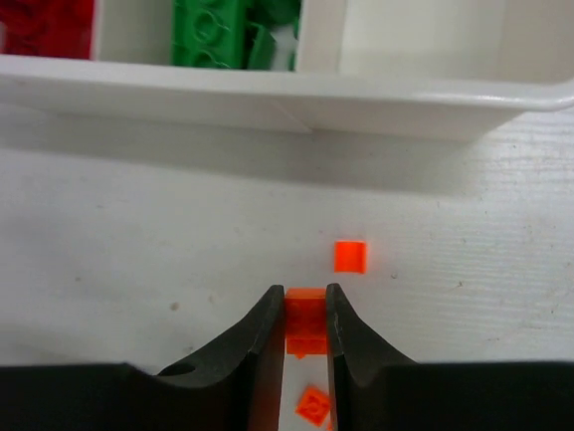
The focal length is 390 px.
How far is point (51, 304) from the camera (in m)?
0.253
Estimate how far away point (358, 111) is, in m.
0.136
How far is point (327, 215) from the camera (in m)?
0.210
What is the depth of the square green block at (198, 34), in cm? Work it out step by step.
Real span ~ 3.4 cm
Endpoints: (172, 34), (245, 34)
Apparent span = 245 - 172 = 73 px
Depth = focal length * real span / apparent span = 390 * 3.4 / 73 = 18.2 cm
